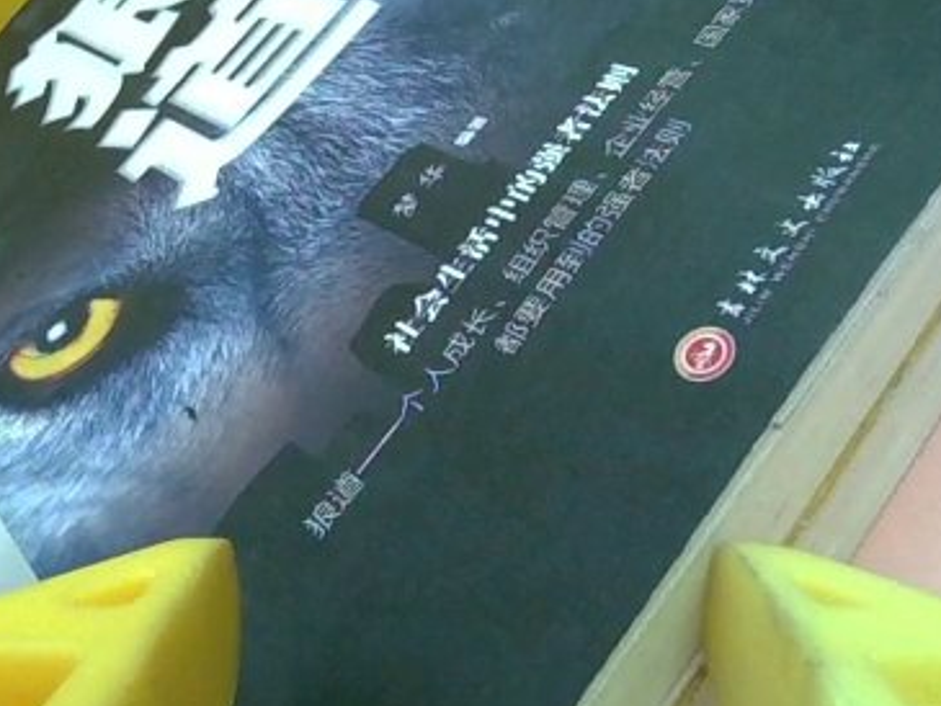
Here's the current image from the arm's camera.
[request] Please check if the fingers are aligned to the book @ x=467, y=212 within 3.1 centimeters.
[reply] yes
[request] How far does the hand have to reach forward to get level with the book @ x=467, y=212 (centimetres)?
[reply] about 4.3 centimeters
